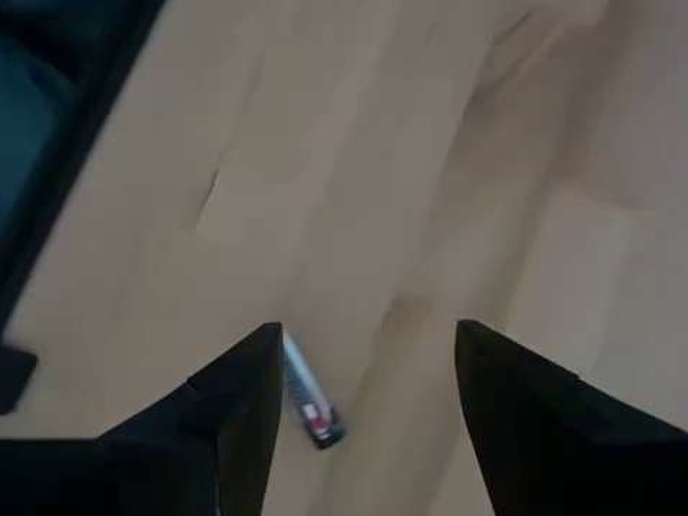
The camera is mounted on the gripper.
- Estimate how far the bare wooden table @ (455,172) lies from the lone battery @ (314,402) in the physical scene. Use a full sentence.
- The estimated distance from the bare wooden table @ (455,172) to the lone battery @ (314,402) is 11.9 centimeters.
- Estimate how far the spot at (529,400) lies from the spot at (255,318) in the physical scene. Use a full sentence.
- The estimated distance from the spot at (529,400) to the spot at (255,318) is 14.4 centimeters.
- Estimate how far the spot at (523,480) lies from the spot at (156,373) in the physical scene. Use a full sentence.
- The estimated distance from the spot at (523,480) to the spot at (156,373) is 16.0 centimeters.
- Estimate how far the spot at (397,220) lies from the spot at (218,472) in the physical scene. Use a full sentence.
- The estimated distance from the spot at (397,220) to the spot at (218,472) is 16.3 centimeters.
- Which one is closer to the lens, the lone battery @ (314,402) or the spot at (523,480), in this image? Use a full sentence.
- For the lone battery @ (314,402) versus the spot at (523,480), closer to the camera is the spot at (523,480).
